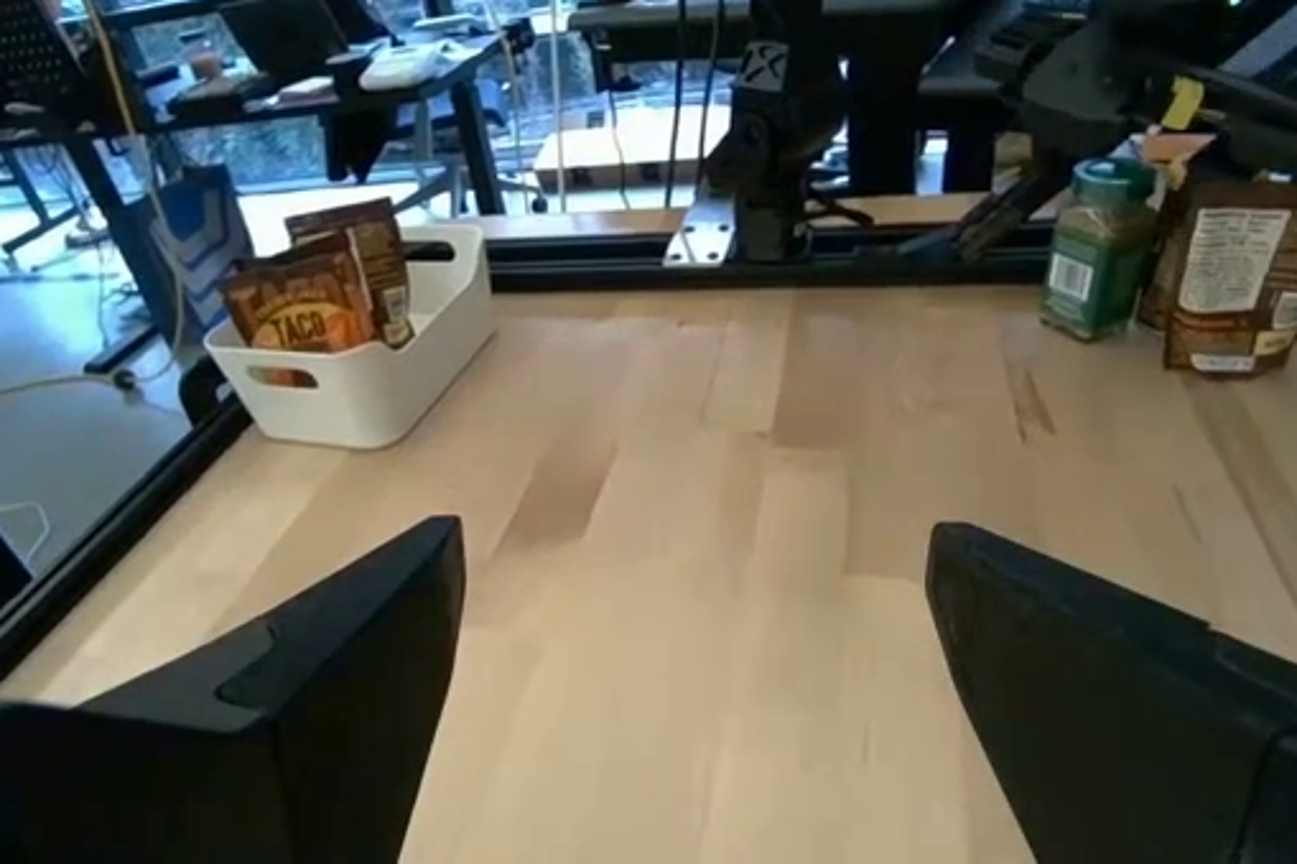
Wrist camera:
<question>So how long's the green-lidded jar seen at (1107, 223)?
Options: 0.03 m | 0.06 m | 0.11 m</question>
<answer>0.11 m</answer>
